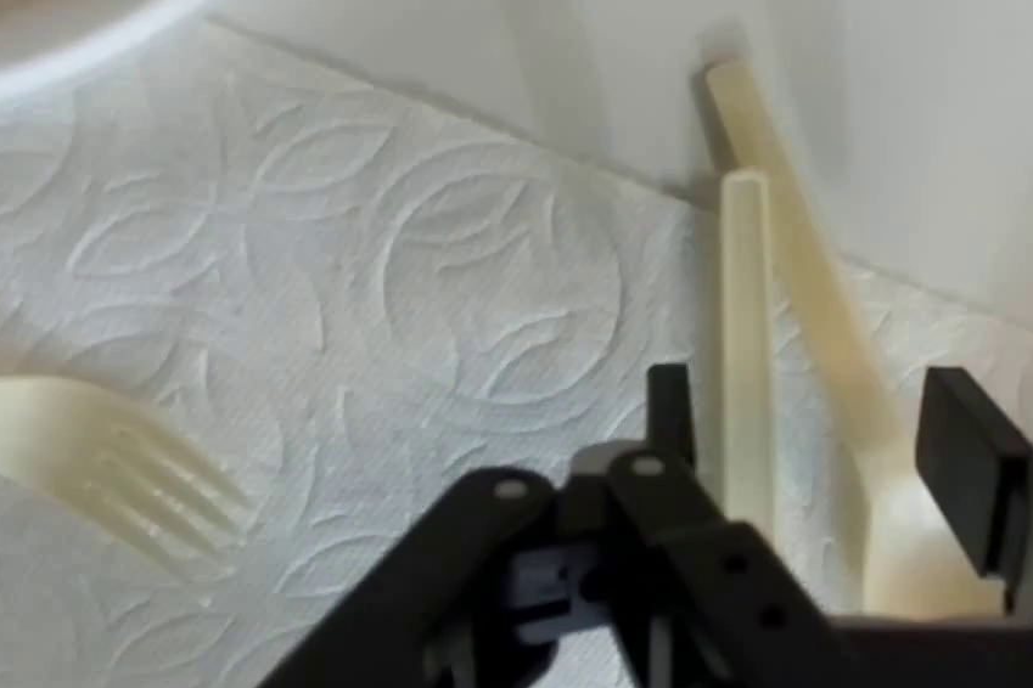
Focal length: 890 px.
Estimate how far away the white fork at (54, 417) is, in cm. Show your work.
Physical span ~ 2.2 cm
Edge pixels: (19, 482), (75, 380)
Span in the image = sqrt((75 - 19)**2 + (482 - 380)**2) = 116 px
Distance from the camera = focal length * physical span / span in the image = 890 * 2.2 / 116 = 16.9 cm
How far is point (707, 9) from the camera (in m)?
0.174
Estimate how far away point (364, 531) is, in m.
0.184
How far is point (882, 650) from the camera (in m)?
0.092
